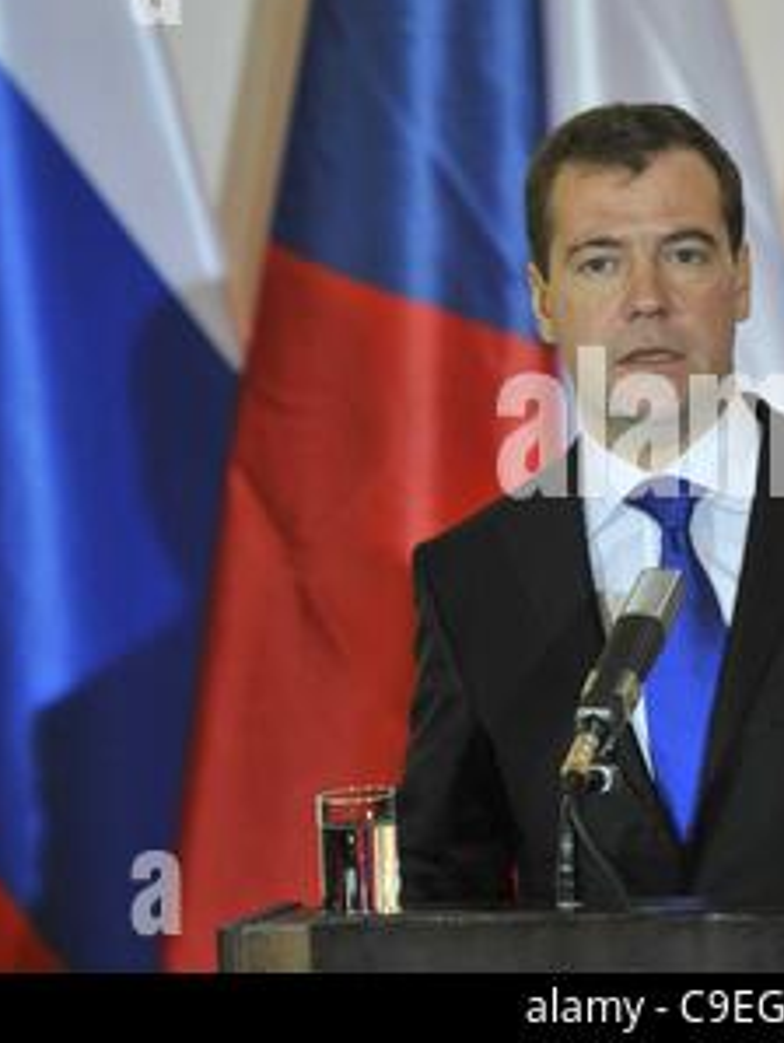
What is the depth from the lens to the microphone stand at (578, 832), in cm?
327.7
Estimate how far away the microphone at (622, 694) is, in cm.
339.6
